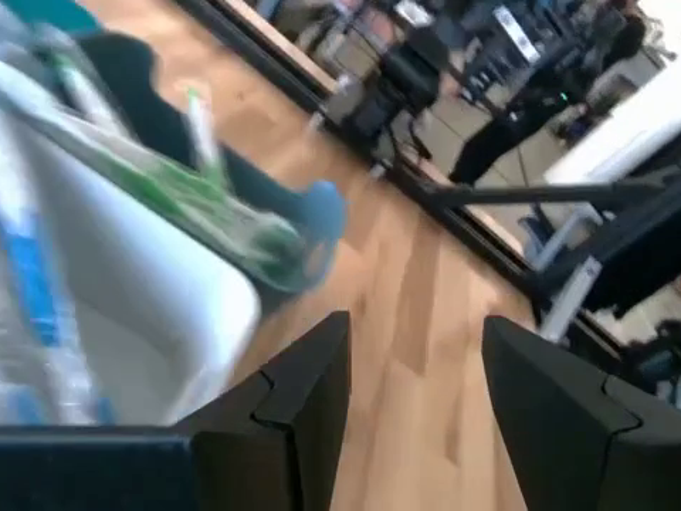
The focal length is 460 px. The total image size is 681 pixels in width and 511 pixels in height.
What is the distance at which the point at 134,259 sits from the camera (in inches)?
9.85

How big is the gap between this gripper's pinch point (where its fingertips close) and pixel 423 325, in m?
0.38

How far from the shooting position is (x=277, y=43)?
75.8cm

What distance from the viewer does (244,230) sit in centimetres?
32.9

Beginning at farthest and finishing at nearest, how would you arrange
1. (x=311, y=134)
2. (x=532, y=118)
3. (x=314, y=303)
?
1. (x=532, y=118)
2. (x=311, y=134)
3. (x=314, y=303)

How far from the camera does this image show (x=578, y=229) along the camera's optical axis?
2140mm

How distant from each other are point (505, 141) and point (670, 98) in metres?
3.41

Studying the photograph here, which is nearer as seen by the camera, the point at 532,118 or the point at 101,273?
the point at 101,273

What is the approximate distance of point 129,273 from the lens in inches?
10.04

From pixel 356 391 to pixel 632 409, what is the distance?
314 millimetres

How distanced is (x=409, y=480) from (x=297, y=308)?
157 mm

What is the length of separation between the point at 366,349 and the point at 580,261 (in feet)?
1.39

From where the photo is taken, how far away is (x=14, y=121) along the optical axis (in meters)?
0.22

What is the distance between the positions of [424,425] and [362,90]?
1.465 feet

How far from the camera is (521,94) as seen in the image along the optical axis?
1.69m

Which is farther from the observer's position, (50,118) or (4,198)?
(50,118)

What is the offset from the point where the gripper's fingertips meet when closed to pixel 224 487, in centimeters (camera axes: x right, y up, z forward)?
(-2.8, 0.1, -7.0)

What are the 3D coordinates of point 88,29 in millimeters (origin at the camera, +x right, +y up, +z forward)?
(-178, 161, 339)

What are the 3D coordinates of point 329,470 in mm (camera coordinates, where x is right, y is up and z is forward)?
(-2, -40, 85)

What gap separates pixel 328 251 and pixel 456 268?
1.076 feet

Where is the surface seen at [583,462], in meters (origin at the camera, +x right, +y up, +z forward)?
(0.034, -0.029, 0.061)

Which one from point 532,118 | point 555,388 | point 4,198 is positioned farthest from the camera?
point 532,118

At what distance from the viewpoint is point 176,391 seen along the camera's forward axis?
0.25 meters

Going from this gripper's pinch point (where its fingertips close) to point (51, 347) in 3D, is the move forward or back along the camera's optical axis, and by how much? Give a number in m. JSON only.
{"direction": "forward", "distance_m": 0.102}

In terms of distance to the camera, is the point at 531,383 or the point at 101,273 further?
the point at 101,273

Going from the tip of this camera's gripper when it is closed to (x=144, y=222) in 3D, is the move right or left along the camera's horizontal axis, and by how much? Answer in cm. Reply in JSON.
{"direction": "left", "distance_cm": 11.6}

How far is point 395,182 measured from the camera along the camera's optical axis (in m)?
0.67
